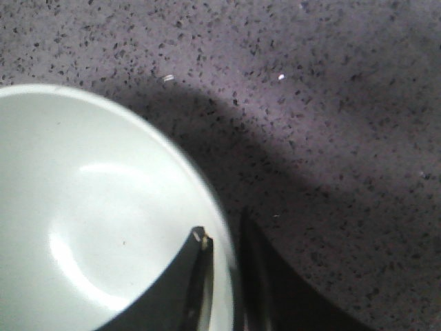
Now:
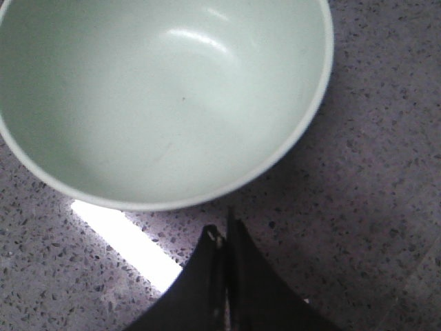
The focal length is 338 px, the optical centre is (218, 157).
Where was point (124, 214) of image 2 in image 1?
out of view
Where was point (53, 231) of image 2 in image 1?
out of view
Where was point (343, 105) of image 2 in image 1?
[299, 212]
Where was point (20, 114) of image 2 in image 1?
out of view
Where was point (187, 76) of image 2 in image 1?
[116, 222]
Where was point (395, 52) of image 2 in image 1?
[353, 126]
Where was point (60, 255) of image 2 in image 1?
out of view
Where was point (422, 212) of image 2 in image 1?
[402, 321]
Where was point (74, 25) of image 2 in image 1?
out of view
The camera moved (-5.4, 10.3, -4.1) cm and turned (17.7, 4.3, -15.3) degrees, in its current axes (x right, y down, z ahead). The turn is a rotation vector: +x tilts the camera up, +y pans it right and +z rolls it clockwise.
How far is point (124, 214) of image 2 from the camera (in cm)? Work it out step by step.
In image 1: out of view, so can't triangulate
Estimated depth: about 16.9 cm
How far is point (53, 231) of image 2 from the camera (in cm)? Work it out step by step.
In image 1: out of view, so can't triangulate
Estimated depth: about 16.9 cm
